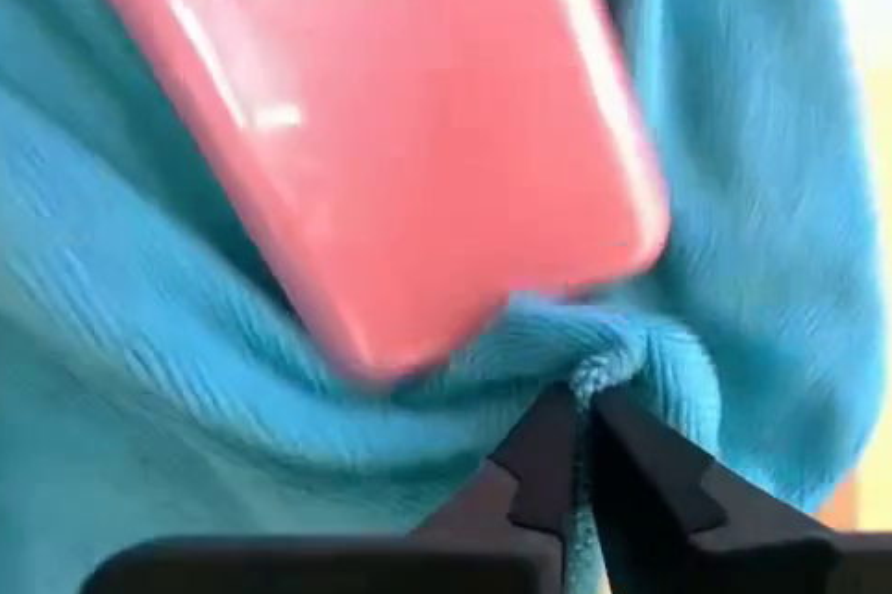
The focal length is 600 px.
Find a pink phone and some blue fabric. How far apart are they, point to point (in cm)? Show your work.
Pink phone: pixel (409, 108), depth ≈ 10.2 cm
Blue fabric: pixel (154, 417), depth ≈ 11.2 cm
Gap in the image plane ≈ 7.4 cm
Depth gap = 11.2 - 10.2 = 1.0 cm
Straight-line distance = √(gap in the image plane² + depth gap²) = √(7.4² + 1.0²) = 7.5 cm
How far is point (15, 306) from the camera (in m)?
0.096
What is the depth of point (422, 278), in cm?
10.8
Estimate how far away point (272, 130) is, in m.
0.098
